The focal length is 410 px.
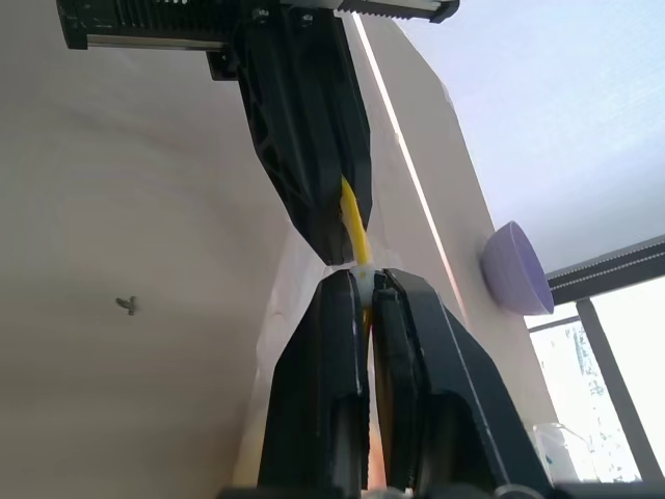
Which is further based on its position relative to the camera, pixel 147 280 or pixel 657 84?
pixel 657 84

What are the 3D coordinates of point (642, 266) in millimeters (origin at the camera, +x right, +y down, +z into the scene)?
(597, 29, 763)

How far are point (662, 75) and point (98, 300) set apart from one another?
98.5cm

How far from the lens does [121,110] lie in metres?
0.18

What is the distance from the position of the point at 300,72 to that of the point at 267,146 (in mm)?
25

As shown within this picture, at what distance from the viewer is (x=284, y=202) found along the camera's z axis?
0.14 metres

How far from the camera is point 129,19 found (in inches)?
4.69

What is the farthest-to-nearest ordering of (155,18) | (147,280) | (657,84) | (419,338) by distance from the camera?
(657,84)
(147,280)
(155,18)
(419,338)

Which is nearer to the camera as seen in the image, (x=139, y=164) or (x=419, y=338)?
(x=419, y=338)

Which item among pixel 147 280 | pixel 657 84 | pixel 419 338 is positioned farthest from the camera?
pixel 657 84

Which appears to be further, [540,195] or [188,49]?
[540,195]

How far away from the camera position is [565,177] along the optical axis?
0.81m

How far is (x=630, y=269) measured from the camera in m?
0.77

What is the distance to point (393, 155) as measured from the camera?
0.45 metres

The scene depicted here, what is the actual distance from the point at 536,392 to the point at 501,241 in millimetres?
206

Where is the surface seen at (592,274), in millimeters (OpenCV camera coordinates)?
(521, 47, 793)

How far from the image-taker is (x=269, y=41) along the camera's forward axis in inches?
4.79

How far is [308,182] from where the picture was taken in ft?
0.40

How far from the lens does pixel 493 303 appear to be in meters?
0.53

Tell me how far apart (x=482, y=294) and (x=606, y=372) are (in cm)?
43.2

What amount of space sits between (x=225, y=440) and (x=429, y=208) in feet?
1.25

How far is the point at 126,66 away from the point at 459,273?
0.40 m

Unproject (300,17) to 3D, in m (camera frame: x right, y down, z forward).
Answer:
(-0.008, -0.072, 0.124)
